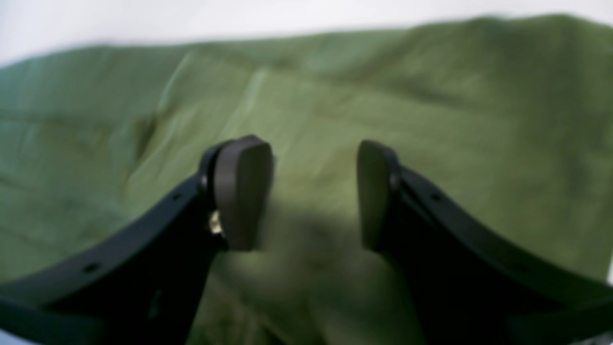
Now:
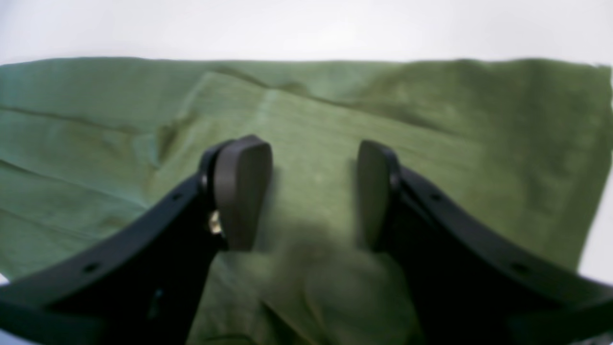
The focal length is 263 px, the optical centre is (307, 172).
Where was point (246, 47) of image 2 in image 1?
[233, 29]
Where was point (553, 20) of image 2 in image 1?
out of view
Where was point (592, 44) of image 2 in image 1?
out of view
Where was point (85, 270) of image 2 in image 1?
on the gripper
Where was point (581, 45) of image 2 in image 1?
out of view
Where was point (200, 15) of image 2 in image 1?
out of view
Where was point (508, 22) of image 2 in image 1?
out of view
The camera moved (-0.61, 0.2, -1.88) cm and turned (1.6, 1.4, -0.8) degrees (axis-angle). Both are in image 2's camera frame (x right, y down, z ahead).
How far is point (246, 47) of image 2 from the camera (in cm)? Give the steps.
Same point in image 1: (233, 29)
Lens distortion: small
With the camera's turn undone = (233, 29) rotated by (-1.6, -1.4, 0.8) degrees = (229, 36)
Shift in x = 229 - 246 = -17 px
Pixels from centre = 229 - 307 = -78 px
Depth = (focal length * move right - pixels from centre * move ahead) / shift = (263 * (-0.61) - (-78) * (-1.88)) / (-17) = (-160.43 - 146.64) / (-17) = -307.07 / (-17) = 18.1 cm
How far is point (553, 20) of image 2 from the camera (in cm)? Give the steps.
Same point in image 1: out of view, so can't triangulate
Estimated depth ≈ 14.4 cm
